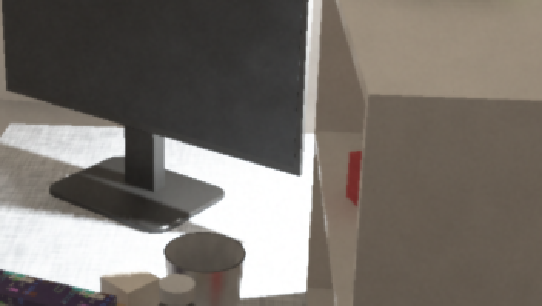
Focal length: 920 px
Find the distance between the spot at pixel (56, 8) and the camera. Answer in a sentence.
=> It's about 130.0 cm away.
Where along the depth axis is the monitor at (159, 31), counting from the camera? Answer in a sentence.
=> It's 120.7 cm away.
Which is closer to where the photo was taken from, the cup at (211, 285) or the spot at pixel (319, 283)? Tell me briefly.
=> Looks like the cup at (211, 285).
How far does the spot at pixel (46, 283) lie from the point of view of this shot? Tell me briefly.
=> Approximately 92.6 cm.
The spot at pixel (62, 86) — depth? Tell me briefly.
=> Depth: 134.3 cm.
Would you say the spot at pixel (179, 156) is behind the spot at pixel (381, 243), depth-wise, from the camera's view?
=> yes
depth from camera for the spot at pixel (450, 14)
Tell me briefly.
=> 72.0 cm.
What's the distance between the spot at pixel (46, 283) and the monitor at (159, 31)? Tell me briefly.
=> Straight line: 41.6 cm.
